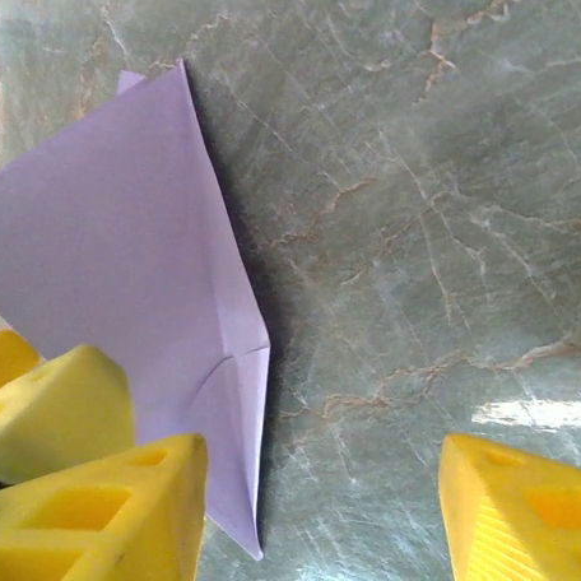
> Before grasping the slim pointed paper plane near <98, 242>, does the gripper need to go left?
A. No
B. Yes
B
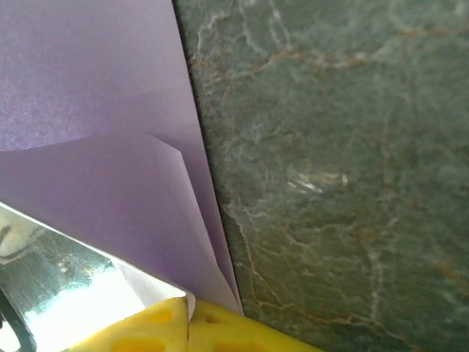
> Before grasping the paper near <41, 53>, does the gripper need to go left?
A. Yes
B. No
A
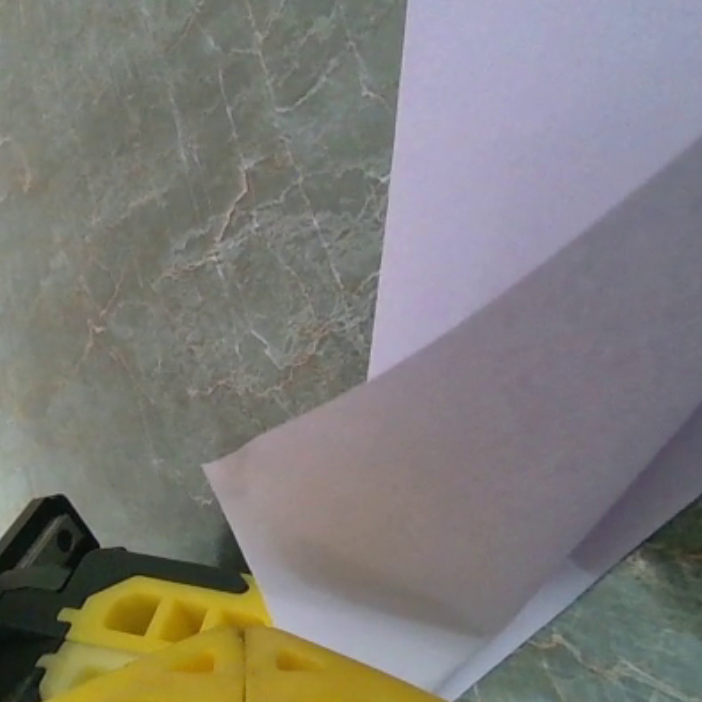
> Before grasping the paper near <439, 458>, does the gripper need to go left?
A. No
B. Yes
A
